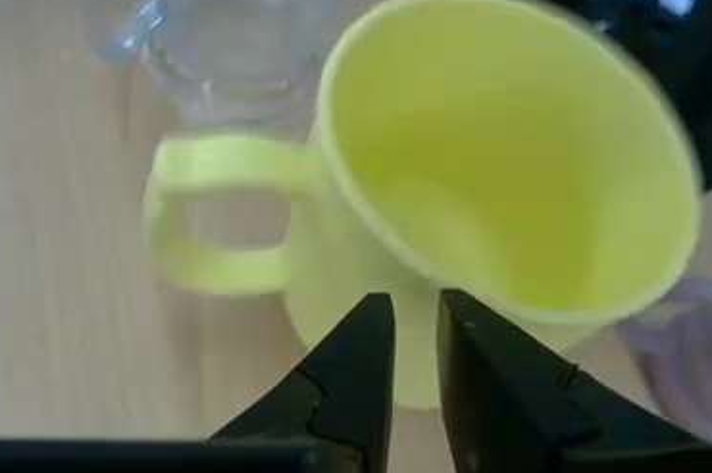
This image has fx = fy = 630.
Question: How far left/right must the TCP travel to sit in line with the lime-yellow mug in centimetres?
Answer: 2.9 right

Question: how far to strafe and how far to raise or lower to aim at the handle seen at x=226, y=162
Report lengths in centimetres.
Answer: 3.8 left, 2.1 up

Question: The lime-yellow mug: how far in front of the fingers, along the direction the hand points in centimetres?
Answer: 8.2

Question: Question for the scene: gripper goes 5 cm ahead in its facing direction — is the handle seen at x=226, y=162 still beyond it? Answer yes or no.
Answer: No.

